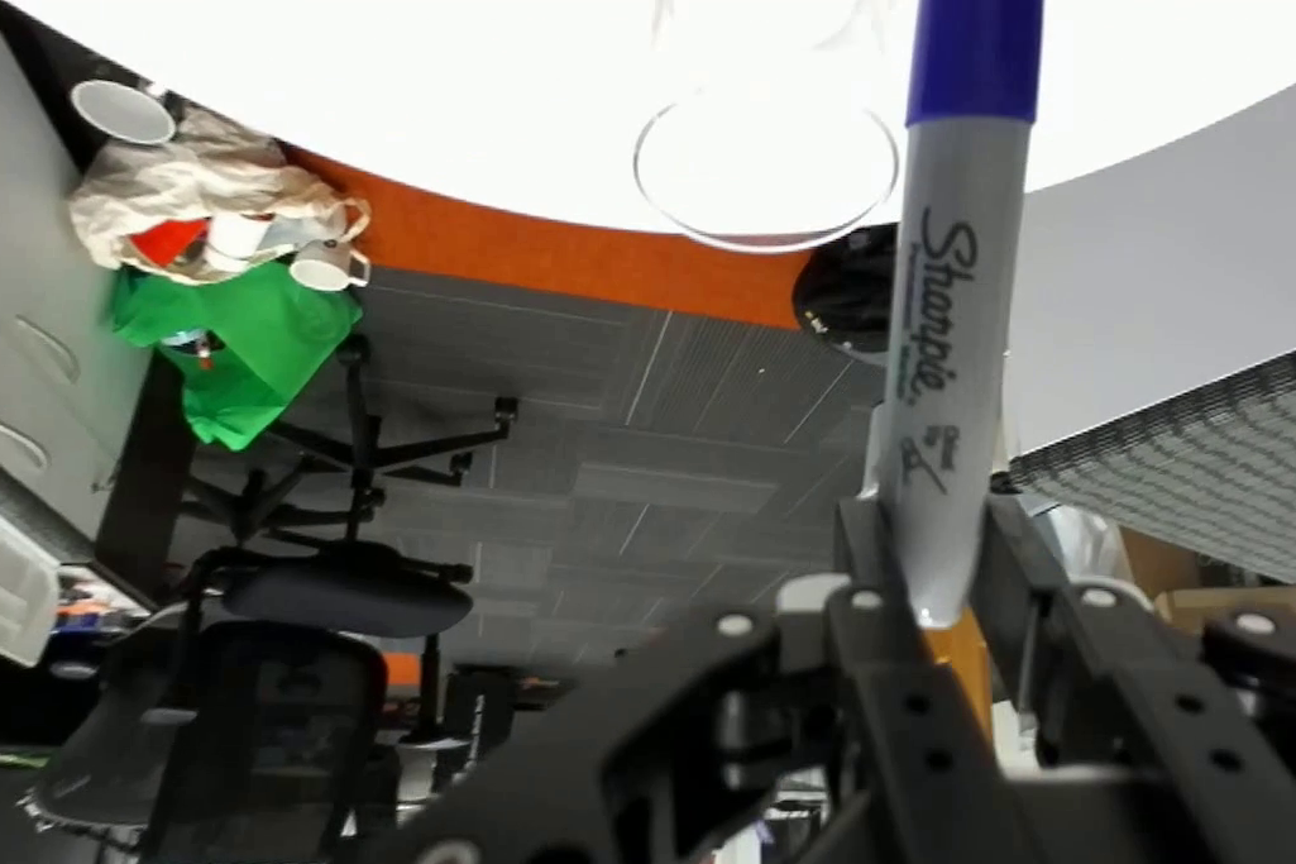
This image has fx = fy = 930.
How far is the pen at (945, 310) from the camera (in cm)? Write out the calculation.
Real size ≈ 1.9 cm
Opposite edges: (891, 305), (1010, 316)
Size in the image = √((1010 - 891)² + (316 - 305)²) = 120 px
Depth = focal length · real size / size in the image = 930 · 1.9 / 120 = 14.7 cm
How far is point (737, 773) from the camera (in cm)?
12.1
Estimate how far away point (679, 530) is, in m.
3.41
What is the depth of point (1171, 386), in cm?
108.0
